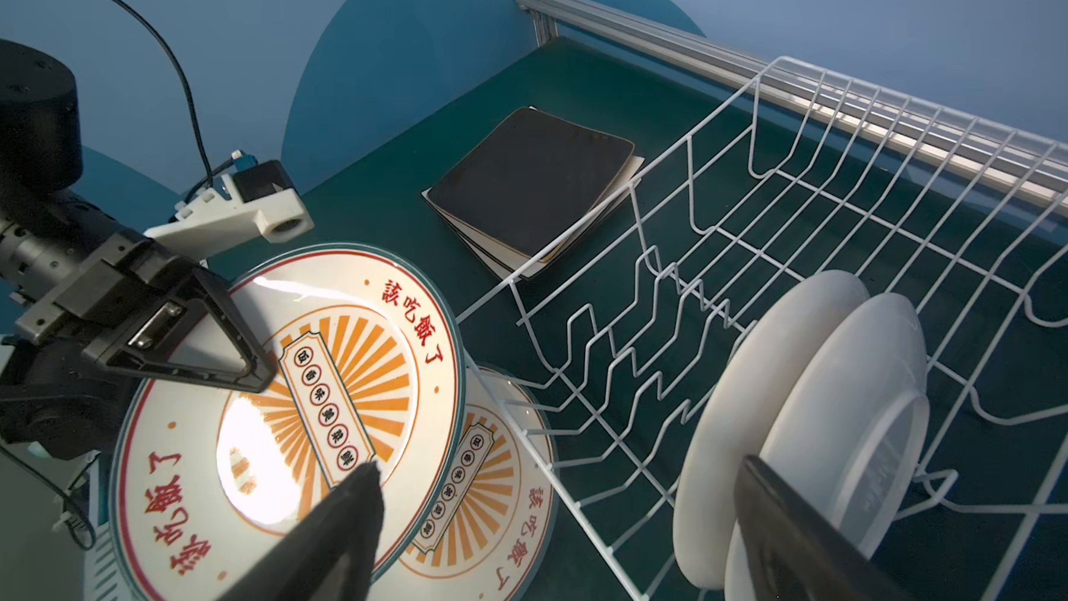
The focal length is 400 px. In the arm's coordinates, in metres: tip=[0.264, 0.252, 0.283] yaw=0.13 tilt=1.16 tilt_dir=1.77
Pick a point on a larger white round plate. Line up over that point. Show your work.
Larger white round plate: pixel (449, 589)
Where the gripper would land: (600, 564)
Gap right in the image ≈ -0.110 m
Gap up in the image ≈ -0.014 m
Image right, in the arm's axes = (cos(yaw), sin(yaw)) = (cos(0.13), sin(0.13)) = (0.992, 0.130)
Image up, in the arm's axes = (-sin(yaw), cos(yaw)) = (-0.130, 0.992)
Move = gap right · image right + gap up · image up = -0.110 · (0.992, 0.130) + (-0.014) · (-0.130, 0.992) = (-0.107, -0.028) m
Target = tip + move = (0.264, 0.252) + (-0.107, -0.028) = (0.157, 0.224) m
Length of the move = √((-0.107)² + (-0.028)²) = 0.111 m
Lined up already (within 0.02 m)? 0.111 ≥ 0.02, so no
